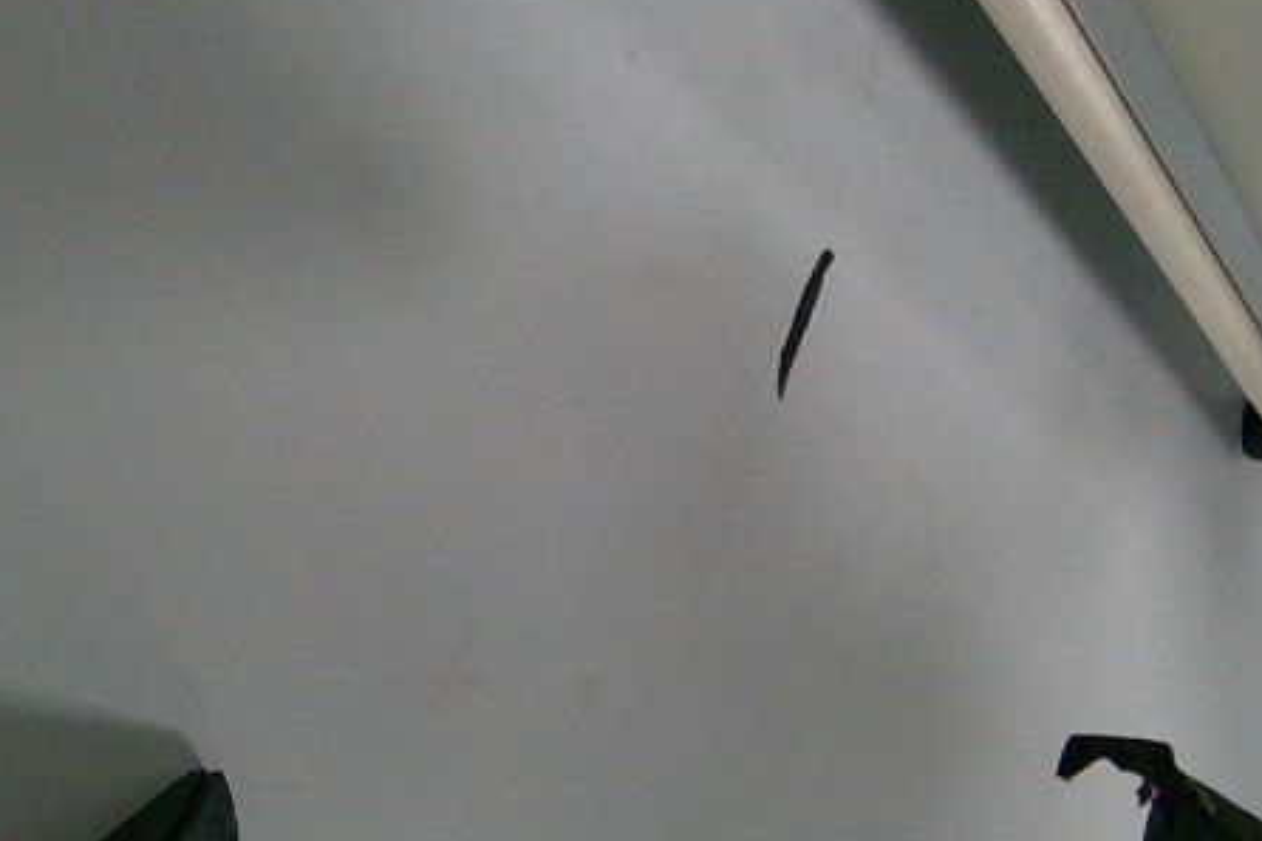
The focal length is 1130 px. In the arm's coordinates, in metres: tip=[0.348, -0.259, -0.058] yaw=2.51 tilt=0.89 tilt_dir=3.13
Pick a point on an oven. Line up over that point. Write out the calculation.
Oven: at (1243, 100)
Spot straight below the gripper: (454, 727)
Error right in the image ≈ 0.087 m
Error up in the image ≈ 0.077 m
Image right, in the arm's axes = (cos(yaw), sin(yaw)) = (cos(2.51), sin(2.51)) = (-0.807, 0.590)
Image up, in the arm's axes = (-sin(yaw), cos(yaw)) = (-0.590, -0.807)
Move = error right × image right + error up × image up = 0.087 × (-0.807, 0.590) + 0.077 × (-0.590, -0.807) = (-0.116, -0.011) m
Target = tip + move = (0.348, -0.259) + (-0.116, -0.011) = (0.232, -0.270) m
Length of the move = √((-0.116)² + (-0.011)²) = 0.117 m
Lined up before moving (within 0.02 m)? 0.117 ≥ 0.02, so no
